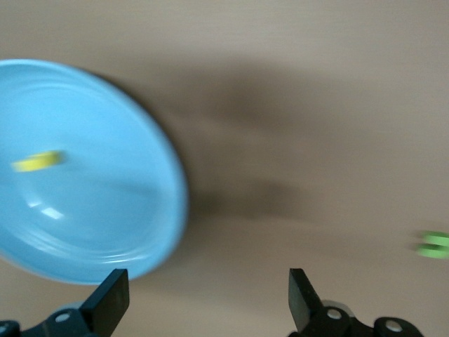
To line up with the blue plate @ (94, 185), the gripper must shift left.
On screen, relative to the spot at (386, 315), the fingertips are higher.
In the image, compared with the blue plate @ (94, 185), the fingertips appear lower.
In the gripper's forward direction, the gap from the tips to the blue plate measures 7.3 cm.
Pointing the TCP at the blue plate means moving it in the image up.
